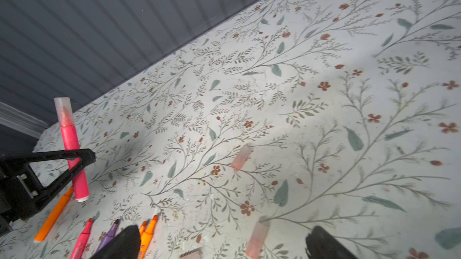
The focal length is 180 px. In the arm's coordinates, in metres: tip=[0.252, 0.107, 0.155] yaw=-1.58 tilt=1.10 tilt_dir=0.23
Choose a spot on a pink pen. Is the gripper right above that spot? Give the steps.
Pink pen: pixel (63, 105)
Spot straight below the gripper: (274, 248)
Gap right in the picture ≈ -0.213 m
Gap up in the picture ≈ 0.147 m
Picture right, in the arm's axes = (cos(yaw), sin(yaw)) = (cos(-1.58), sin(-1.58)) = (-0.009, -1.000)
Picture up, in the arm's axes = (-sin(yaw), cos(yaw)) = (1.000, -0.009)
Move = gap right · picture right + gap up · picture up = -0.213 · (-0.009, -1.000) + 0.147 · (1.000, -0.009) = (0.149, 0.212) m
Target = tip + move = (0.252, 0.107) + (0.149, 0.212) = (0.401, 0.319) m
Distance to move = √(0.149² + 0.212²) = 0.259 m
Lined up (within 0.02 m)? 0.259 ≥ 0.02, so no
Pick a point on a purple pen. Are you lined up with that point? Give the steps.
Purple pen: pixel (115, 223)
Spot straight below the gripper: (274, 248)
Gap right in the picture ≈ -0.268 m
Gap up in the picture ≈ 0.040 m
Picture right, in the arm's axes = (cos(yaw), sin(yaw)) = (cos(-1.58), sin(-1.58)) = (-0.009, -1.000)
Picture up, in the arm's axes = (-sin(yaw), cos(yaw)) = (1.000, -0.009)
Move = gap right · picture right + gap up · picture up = -0.268 · (-0.009, -1.000) + 0.040 · (1.000, -0.009) = (0.042, 0.268) m
Target = tip + move = (0.252, 0.107) + (0.042, 0.268) = (0.294, 0.375) m
Distance to move = √(0.042² + 0.268²) = 0.271 m
Lined up (within 0.02 m)? 0.271 ≥ 0.02, so no
